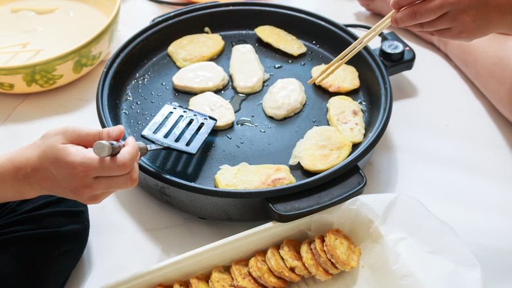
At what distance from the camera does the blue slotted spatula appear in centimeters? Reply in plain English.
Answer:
It's about 87.4 centimeters away.
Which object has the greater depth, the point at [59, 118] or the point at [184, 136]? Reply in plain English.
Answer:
The point at [59, 118] is further away.
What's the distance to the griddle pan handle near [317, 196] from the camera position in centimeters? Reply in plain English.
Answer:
The griddle pan handle near [317, 196] sits about 82.1 centimeters away.
